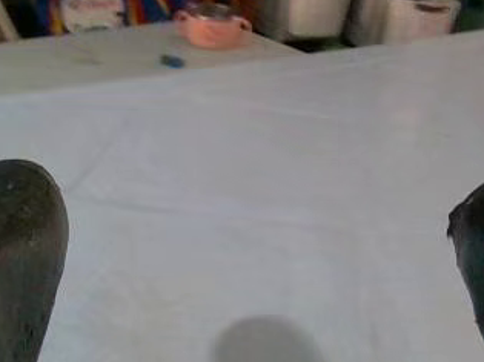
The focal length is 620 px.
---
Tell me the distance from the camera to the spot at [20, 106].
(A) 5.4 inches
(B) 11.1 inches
(B) 11.1 inches
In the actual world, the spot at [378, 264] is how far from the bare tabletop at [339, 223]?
1.0 inches
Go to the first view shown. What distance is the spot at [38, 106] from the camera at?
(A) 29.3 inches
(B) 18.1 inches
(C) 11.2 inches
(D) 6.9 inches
(C) 11.2 inches
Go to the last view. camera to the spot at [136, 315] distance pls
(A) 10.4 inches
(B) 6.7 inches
(B) 6.7 inches
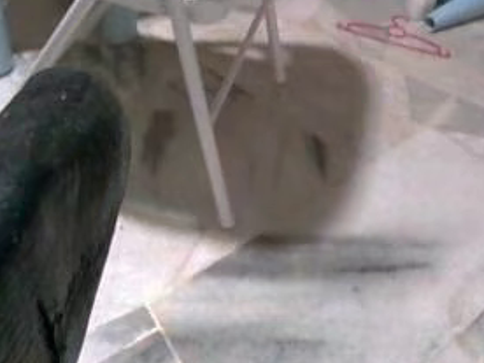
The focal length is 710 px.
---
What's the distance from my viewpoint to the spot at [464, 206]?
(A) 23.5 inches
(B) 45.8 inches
(B) 45.8 inches
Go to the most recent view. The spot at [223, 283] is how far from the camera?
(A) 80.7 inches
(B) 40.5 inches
(B) 40.5 inches
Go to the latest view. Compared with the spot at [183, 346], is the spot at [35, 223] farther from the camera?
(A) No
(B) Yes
(A) No
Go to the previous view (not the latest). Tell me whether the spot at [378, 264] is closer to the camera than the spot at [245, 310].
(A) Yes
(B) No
(B) No
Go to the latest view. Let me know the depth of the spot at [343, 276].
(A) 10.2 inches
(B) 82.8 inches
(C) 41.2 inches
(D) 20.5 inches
(C) 41.2 inches
